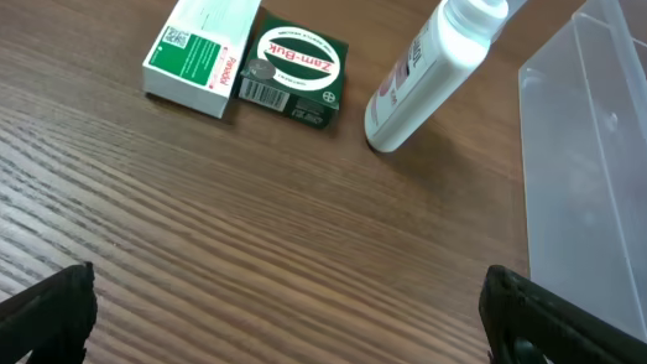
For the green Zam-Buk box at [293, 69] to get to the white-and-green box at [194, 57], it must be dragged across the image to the left.
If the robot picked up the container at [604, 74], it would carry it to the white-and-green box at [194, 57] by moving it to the left in the frame.
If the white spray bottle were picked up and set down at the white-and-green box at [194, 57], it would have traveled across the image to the left.
